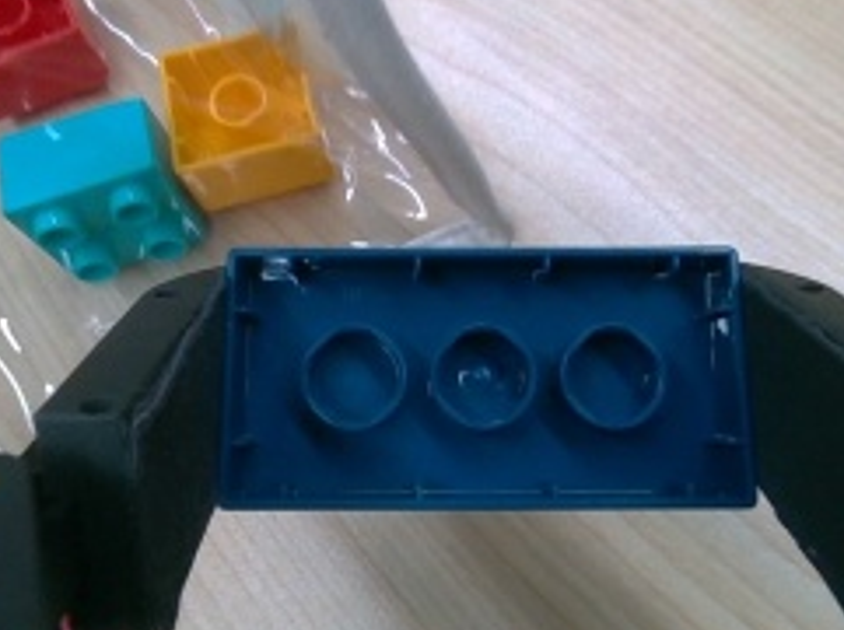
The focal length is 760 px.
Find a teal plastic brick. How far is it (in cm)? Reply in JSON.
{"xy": [96, 201], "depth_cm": 15.2}
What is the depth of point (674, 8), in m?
0.190
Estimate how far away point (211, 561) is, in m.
0.154
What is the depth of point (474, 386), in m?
0.088
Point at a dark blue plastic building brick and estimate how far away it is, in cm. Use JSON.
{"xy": [460, 379], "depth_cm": 8.8}
